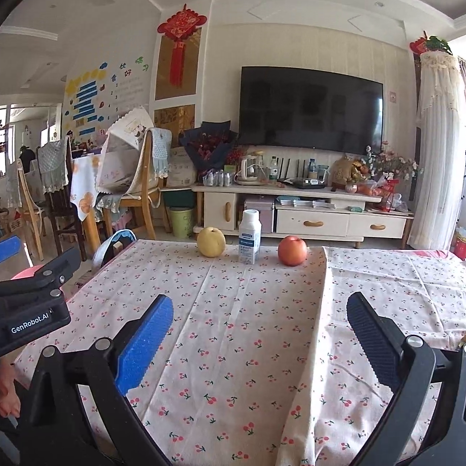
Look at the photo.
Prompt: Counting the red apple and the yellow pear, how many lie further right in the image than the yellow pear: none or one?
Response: one

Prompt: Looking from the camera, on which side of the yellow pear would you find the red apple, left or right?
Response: right

